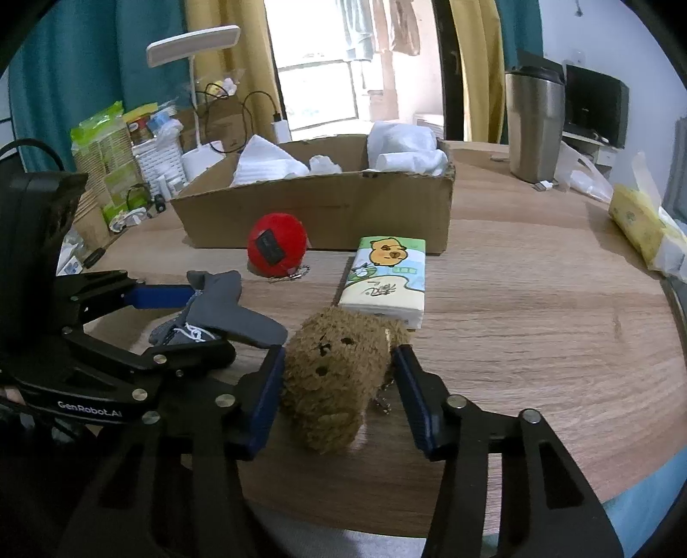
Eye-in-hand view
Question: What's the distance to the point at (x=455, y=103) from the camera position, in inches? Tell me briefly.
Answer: The estimated depth of the point at (x=455, y=103) from the camera is 37.6 in.

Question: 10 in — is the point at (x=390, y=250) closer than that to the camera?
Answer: yes

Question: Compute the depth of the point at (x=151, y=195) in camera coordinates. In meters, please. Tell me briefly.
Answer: The camera is separated from the point at (x=151, y=195) by 0.442 m.

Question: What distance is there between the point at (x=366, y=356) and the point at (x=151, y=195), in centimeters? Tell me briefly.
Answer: The point at (x=366, y=356) and the point at (x=151, y=195) sit about 57.5 cm from each other.

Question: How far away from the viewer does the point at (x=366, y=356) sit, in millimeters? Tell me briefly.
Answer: In this image, the depth of the point at (x=366, y=356) is roughly 107 mm.

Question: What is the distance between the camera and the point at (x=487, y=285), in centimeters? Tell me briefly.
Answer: The point at (x=487, y=285) has a depth from the camera of 16.3 cm.

